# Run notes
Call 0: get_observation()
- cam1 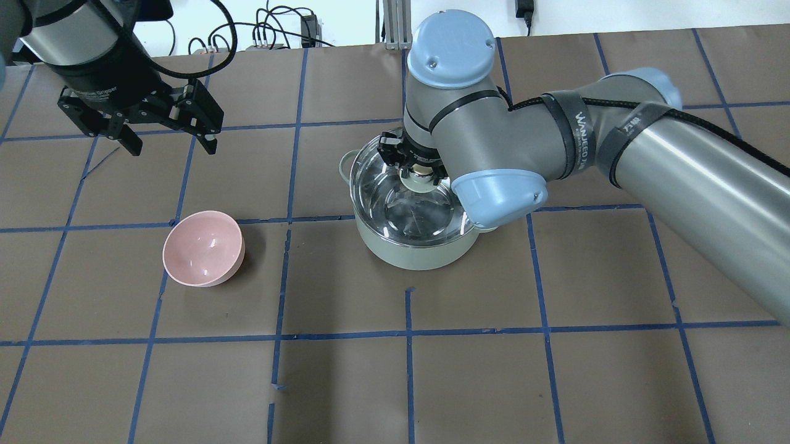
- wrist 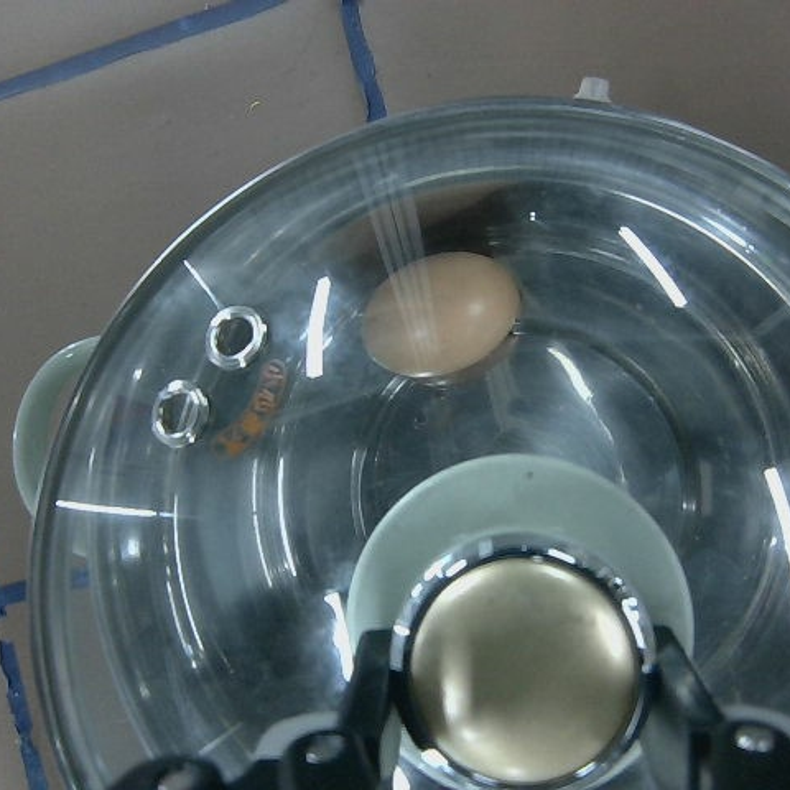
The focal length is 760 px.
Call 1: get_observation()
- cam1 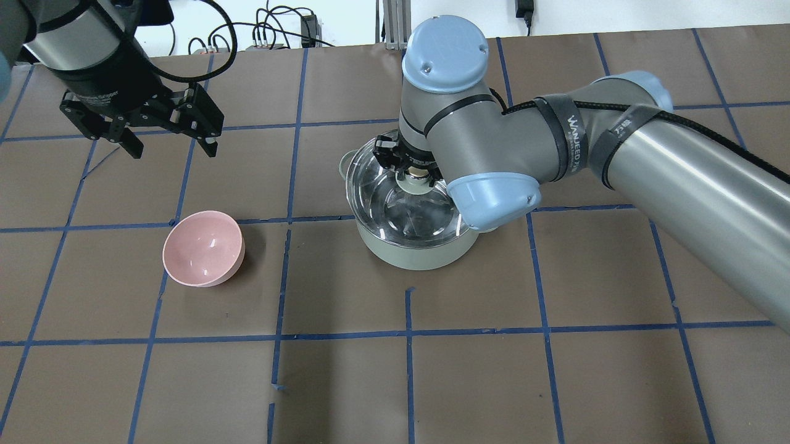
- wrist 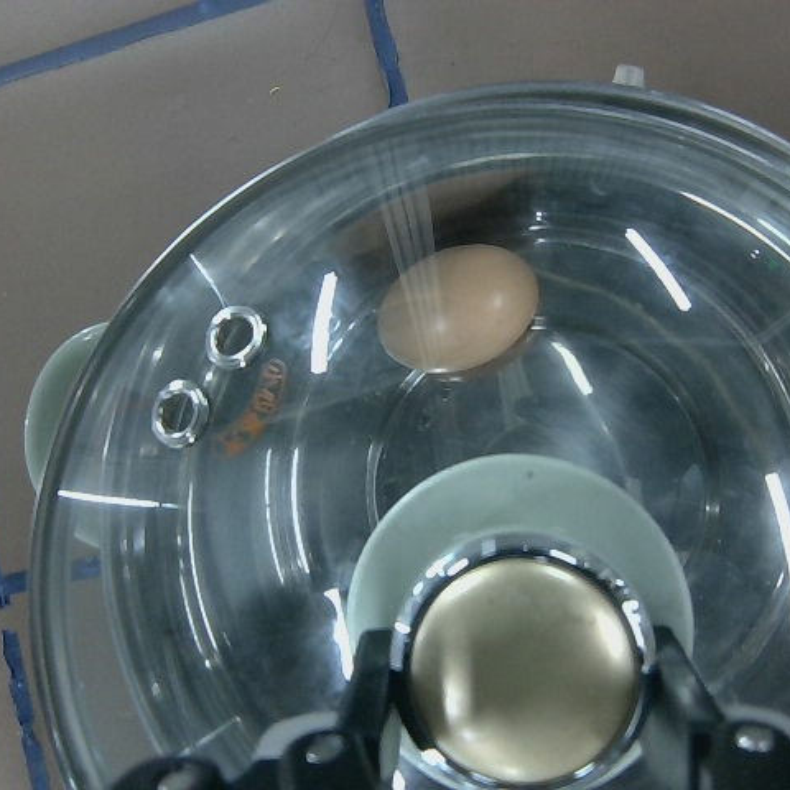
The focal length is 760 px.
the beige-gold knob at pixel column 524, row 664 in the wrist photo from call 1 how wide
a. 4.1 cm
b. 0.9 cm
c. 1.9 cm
a. 4.1 cm
